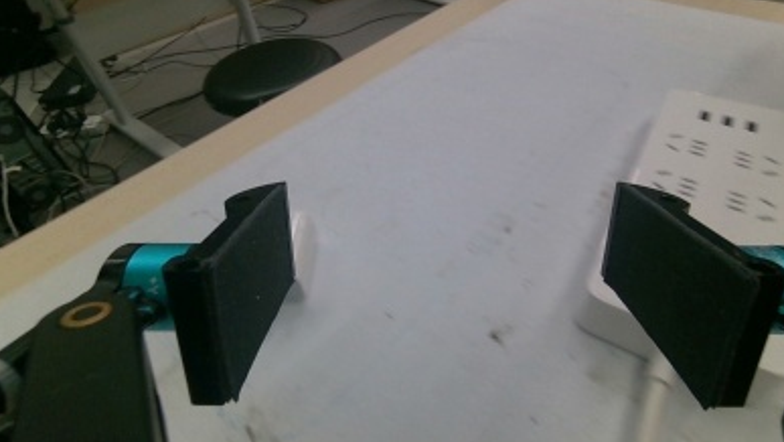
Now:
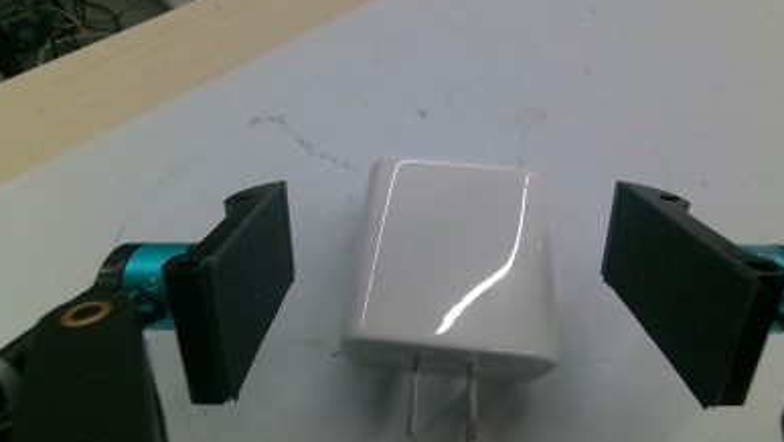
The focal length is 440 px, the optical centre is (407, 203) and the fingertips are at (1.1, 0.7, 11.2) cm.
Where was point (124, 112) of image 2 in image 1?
[125, 221]
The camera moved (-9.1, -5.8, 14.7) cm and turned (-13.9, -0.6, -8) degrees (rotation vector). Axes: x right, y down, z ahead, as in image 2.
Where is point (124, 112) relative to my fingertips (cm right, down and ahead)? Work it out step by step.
Same point in image 1: (125, 221)
Lens distortion: small
With the camera's turn undone = (125, 221) rotated by (13.9, 0.6, 8) degrees = (131, 73)
Disparity in y = 73 − 112 = -39 px
Pixels from centre = 73 − 203 = -130 px
Depth = (focal length × move down − pixels from centre × move ahead) / disparity = (440 × (-5.8) − (-130) × 14.7) / (-39) = (-2552 − (-1911)) / (-39) = -641 / (-39) = 16.4 cm
Right of the camera ≈ -10.7 cm
Down from the camera ≈ -3.4 cm
From the fingertips = (right, down, depth) − fingertips = (-10.7, -3.4, 16.4) − (1.1, 0.7, 11.2) = (-11.8, -4.1, 5.2) cm
If I closed now, would that point be between the fingertips? no
